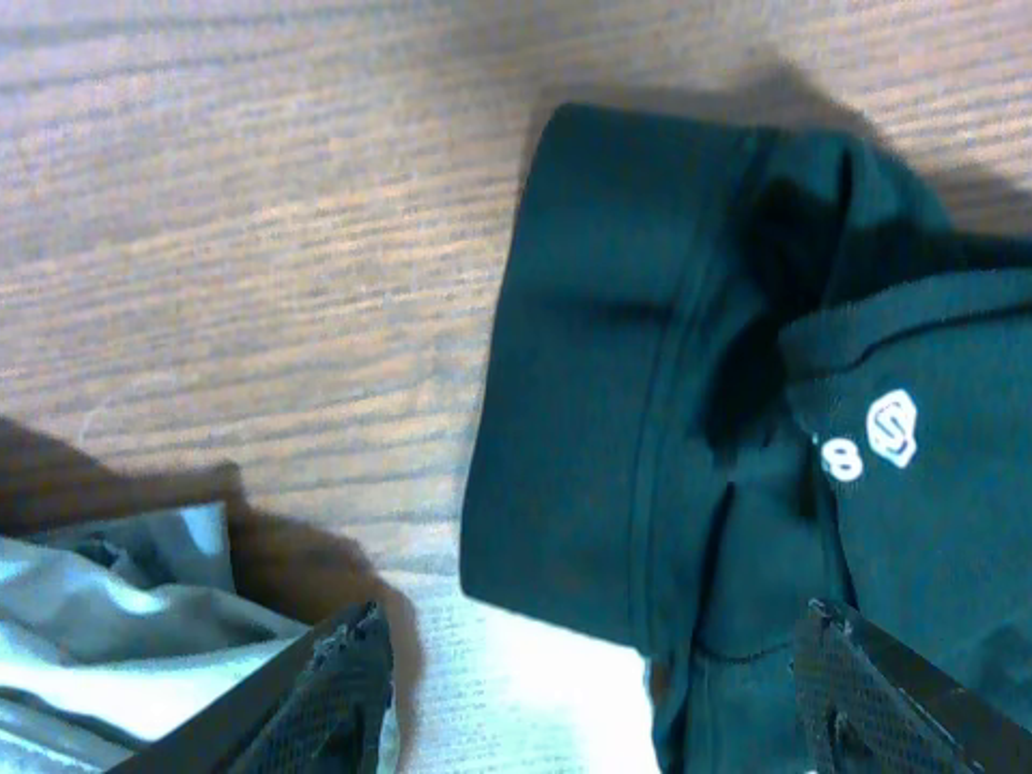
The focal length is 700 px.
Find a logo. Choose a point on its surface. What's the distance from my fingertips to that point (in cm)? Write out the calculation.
Where the fingertips would meet: pixel (586, 635), depth ≈ 9.5 cm
Logo: pixel (893, 416), depth ≈ 19.0 cm
Ahead = object depth - fingertip depth = 19.0 - 9.5 = 9.5 cm
Right of the fingertips ≈ 8.3 cm
Down from the fingertips ≈ -2.6 cm
Distance = √(ahead² + right² + down²) = √(9.5² + 8.3² + (-2.6)²) = 12.9 cm
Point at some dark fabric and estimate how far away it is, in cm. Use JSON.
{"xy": [753, 293], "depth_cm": 22.6}
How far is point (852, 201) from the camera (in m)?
0.21
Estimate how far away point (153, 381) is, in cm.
24.8
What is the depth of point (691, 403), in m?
0.23
